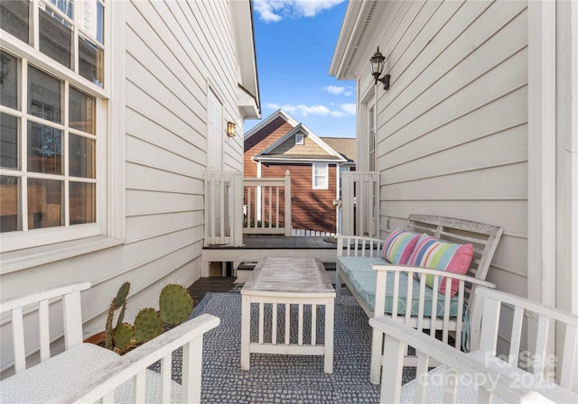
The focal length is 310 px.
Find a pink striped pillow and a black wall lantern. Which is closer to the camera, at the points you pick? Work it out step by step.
Pink striped pillow: pixel (442, 260), depth ≈ 188.1 cm
Black wall lantern: pixel (378, 68), depth ≈ 334.9 cm
Compare the depths: 188.1 < 334.9
Answer: pink striped pillow
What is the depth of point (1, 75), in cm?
141.0
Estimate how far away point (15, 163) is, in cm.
147.3
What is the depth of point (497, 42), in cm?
180.5
